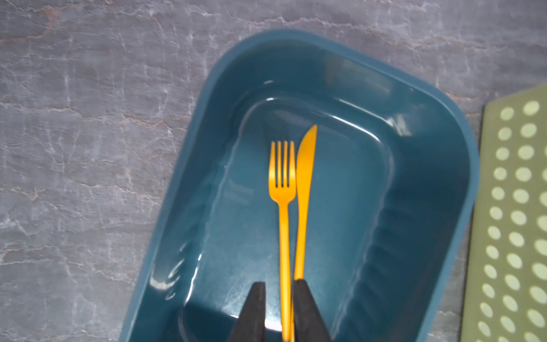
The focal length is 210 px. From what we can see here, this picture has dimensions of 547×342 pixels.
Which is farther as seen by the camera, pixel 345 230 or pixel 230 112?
pixel 345 230

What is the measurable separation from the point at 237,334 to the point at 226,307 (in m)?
0.132

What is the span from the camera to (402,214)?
0.526 feet

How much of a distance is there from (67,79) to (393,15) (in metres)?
0.277

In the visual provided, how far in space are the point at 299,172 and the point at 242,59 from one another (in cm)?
9.3

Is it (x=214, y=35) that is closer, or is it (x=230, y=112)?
(x=230, y=112)

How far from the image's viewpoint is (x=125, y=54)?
175 mm

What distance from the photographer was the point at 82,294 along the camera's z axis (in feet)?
0.584

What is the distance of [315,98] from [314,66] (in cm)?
3.9

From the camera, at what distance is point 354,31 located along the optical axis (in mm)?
182

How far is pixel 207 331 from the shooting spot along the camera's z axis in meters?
0.177

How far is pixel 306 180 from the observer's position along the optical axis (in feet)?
0.583

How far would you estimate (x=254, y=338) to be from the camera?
6.3cm

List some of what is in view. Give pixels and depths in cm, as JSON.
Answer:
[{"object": "fork", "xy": [283, 184], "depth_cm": 17.7}, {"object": "knife", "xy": [306, 171], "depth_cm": 17.8}]

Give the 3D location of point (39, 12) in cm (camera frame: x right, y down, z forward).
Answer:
(-18.7, -11.8, 17.2)

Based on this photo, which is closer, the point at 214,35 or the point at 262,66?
the point at 262,66

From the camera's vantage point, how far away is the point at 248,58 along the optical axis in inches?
4.78

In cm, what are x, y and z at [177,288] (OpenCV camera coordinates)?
(-7.5, 8.5, 16.2)
